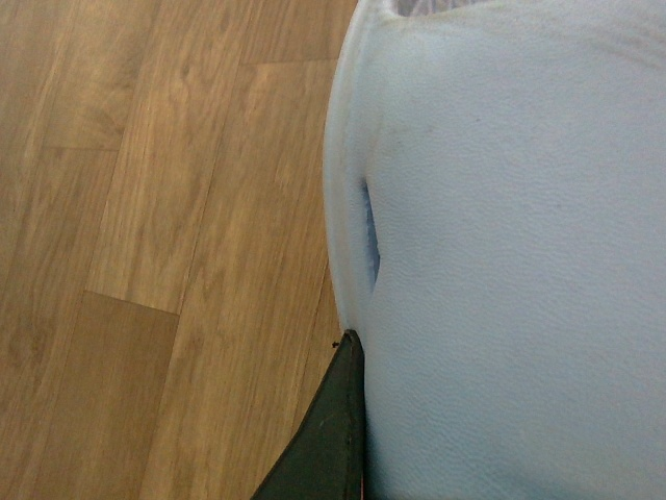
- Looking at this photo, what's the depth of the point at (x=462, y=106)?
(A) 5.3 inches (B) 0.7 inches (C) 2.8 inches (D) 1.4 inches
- (C) 2.8 inches
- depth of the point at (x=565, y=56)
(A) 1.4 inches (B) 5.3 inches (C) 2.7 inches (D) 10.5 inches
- (C) 2.7 inches
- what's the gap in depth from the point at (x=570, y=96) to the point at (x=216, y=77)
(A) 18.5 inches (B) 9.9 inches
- (B) 9.9 inches
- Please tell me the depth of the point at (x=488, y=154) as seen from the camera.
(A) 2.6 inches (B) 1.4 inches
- (A) 2.6 inches
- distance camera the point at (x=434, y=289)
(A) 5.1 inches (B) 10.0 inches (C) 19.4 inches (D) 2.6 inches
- (D) 2.6 inches
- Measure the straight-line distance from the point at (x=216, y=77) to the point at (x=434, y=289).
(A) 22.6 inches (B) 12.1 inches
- (B) 12.1 inches
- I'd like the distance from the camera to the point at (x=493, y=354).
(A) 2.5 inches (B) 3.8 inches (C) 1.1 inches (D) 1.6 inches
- (A) 2.5 inches
